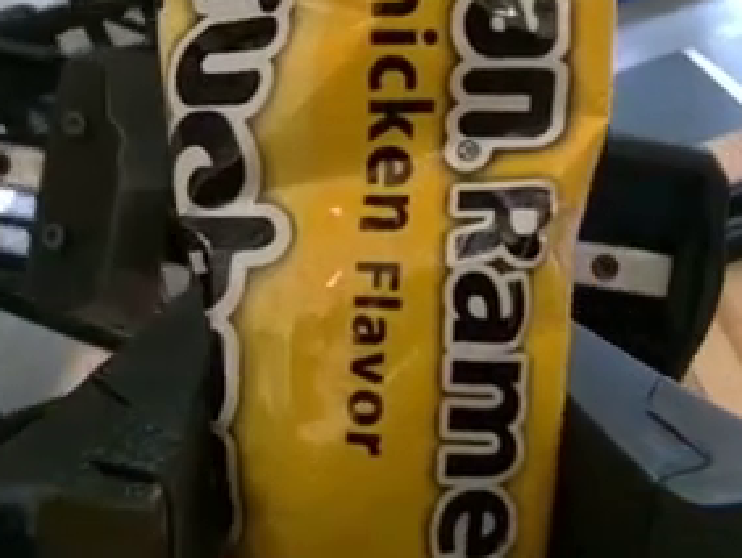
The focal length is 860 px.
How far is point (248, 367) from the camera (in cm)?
7.6
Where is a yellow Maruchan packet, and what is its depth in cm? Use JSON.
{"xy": [388, 17], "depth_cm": 7.2}
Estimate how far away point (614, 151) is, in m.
0.192
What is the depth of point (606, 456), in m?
0.070
